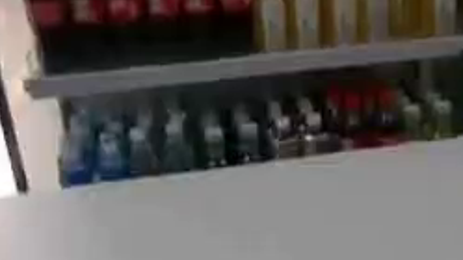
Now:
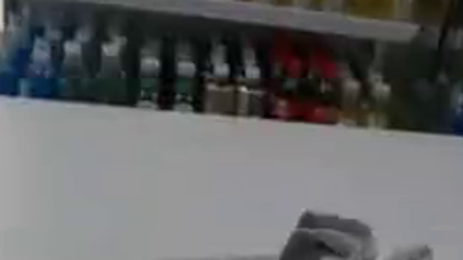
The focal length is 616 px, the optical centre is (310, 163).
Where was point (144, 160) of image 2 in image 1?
[290, 209]
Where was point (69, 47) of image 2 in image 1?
[134, 134]
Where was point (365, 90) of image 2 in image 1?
[425, 110]
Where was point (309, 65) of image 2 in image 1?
[366, 100]
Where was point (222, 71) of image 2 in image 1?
[283, 124]
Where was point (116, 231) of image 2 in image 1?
out of view
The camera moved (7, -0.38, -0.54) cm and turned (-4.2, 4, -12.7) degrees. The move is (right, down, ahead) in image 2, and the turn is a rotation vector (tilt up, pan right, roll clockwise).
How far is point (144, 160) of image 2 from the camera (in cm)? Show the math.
In image 1: (290, 209)
Lens distortion: small
Corrected for the turn = (290, 209) rotated by (4.2, -4, 12.7) degrees = (243, 154)
Disparity in x = 243 - 144 = 99 px
Pixels from centre = 243 - 310 = -67 px
Depth = (focal length * move right - pixels from centre * move ahead) / disparity = (616 * 7 - (-67) * (-0.54)) / 99 = (4312 - 36.18) / 99 = 4275.82 / 99 = 43.2 cm
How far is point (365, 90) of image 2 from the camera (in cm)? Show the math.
In image 1: (425, 110)
Lens distortion: small
Corrected for the turn = (425, 110) rotated by (4.2, -4, 12.7) degrees = (396, 87)
Disparity in x = 396 - 365 = 31 px
Pixels from centre = 396 - 310 = 86 px
Depth = (focal length * move right - pixels from centre * move ahead) / disparity = (616 * 7 - 86 * (-0.54)) / 31 = (4312 - (-46.44)) / 31 = 4358.44 / 31 = 140.6 cm
